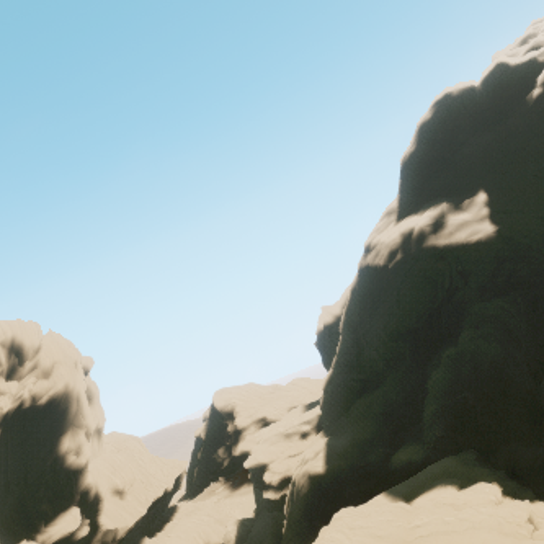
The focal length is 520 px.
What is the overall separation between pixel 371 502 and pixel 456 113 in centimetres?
3957

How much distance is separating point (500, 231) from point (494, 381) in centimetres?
1231

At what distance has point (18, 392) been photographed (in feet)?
204

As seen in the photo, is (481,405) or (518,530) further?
(481,405)

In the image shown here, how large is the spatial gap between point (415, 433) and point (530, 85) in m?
34.3

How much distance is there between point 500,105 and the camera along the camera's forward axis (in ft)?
180

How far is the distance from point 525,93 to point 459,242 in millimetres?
18473

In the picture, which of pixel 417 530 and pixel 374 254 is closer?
pixel 417 530

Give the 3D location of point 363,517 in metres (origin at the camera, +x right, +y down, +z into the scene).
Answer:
(5.87, 16.35, 34.16)

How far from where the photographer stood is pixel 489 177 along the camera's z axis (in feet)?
163

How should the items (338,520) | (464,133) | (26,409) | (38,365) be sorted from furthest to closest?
(38,365), (26,409), (464,133), (338,520)

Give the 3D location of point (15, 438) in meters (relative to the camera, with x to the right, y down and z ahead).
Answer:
(-32.49, 21.19, 60.95)

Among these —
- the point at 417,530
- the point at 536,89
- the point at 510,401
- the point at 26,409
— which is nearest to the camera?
the point at 417,530

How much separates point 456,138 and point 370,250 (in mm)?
14258

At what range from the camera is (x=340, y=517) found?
3545 cm

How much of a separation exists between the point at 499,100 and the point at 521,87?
206 cm

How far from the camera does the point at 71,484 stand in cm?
6858

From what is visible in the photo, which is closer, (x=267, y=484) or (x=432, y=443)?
(x=432, y=443)

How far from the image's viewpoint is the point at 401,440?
44787 millimetres

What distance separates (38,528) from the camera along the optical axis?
62.7m

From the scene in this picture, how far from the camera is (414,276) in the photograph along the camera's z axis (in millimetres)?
46307

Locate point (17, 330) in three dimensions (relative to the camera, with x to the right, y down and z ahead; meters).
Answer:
(-34.41, 8.09, 66.15)

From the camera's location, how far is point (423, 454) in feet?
133
